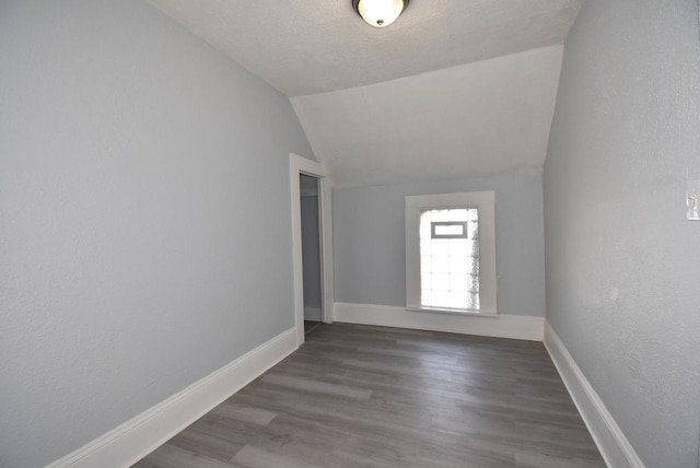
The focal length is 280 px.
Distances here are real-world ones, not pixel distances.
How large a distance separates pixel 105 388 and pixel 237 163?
164 centimetres

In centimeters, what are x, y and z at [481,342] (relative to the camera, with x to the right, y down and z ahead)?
(140, 116, 302)

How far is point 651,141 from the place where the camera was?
106cm

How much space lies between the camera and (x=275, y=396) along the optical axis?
2.13 m

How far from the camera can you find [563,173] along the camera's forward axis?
7.11ft

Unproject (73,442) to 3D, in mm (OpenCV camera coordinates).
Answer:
(-1278, 964, 1312)

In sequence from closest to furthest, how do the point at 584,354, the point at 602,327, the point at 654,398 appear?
the point at 654,398, the point at 602,327, the point at 584,354

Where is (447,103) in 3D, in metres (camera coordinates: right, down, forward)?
(0.91, -1.21, 2.63)

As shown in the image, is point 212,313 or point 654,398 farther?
point 212,313

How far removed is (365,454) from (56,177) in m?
2.05

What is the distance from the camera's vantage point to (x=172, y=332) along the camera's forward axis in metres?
1.78

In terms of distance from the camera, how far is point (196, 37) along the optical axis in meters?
1.95

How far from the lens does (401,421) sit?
71.3 inches

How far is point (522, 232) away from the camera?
310 centimetres

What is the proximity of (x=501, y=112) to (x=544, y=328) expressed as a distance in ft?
7.42

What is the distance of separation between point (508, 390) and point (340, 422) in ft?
4.22

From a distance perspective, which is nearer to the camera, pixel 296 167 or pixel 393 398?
pixel 393 398

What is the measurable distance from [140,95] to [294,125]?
1.57m

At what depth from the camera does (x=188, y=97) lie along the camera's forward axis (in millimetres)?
1903

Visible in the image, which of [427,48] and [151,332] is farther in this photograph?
[427,48]

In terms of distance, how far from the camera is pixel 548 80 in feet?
7.57

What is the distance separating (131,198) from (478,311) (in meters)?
3.33

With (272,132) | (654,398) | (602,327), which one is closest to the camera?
(654,398)
